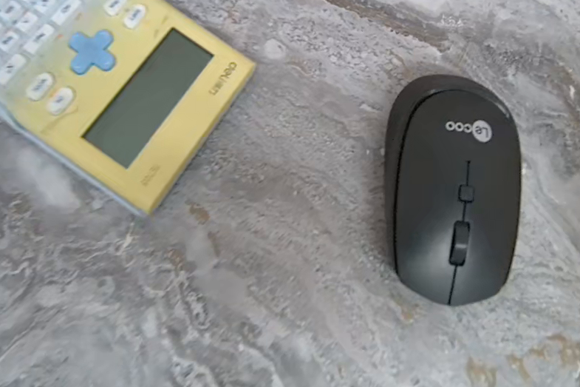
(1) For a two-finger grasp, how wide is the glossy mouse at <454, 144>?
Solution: 57 mm.
